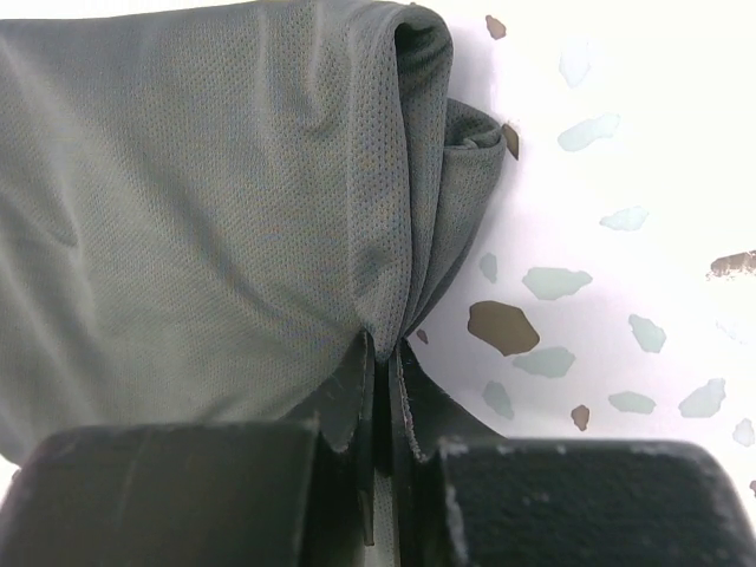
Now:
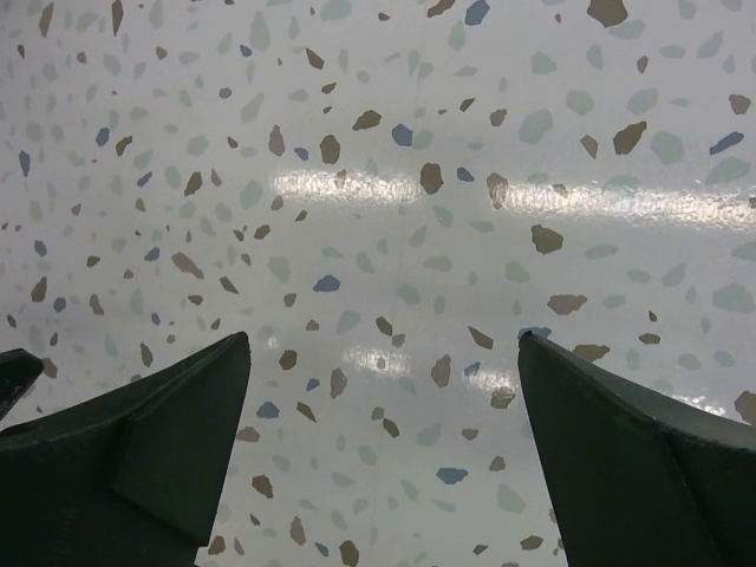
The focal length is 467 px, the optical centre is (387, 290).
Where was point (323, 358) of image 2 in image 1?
out of view
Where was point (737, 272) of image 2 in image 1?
out of view
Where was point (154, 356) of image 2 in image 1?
out of view
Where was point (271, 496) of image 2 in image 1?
out of view
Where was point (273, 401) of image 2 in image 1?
out of view
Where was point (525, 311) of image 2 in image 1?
out of view
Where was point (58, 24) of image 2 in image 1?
out of view
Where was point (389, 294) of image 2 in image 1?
out of view
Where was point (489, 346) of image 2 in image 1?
out of view
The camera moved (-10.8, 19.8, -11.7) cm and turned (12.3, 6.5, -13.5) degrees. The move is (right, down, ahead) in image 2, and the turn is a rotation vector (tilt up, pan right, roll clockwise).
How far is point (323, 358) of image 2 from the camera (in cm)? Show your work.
In image 1: out of view, so can't triangulate
Depth: about 31.5 cm
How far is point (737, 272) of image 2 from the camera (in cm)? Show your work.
In image 1: out of view, so can't triangulate
Depth: about 23.9 cm
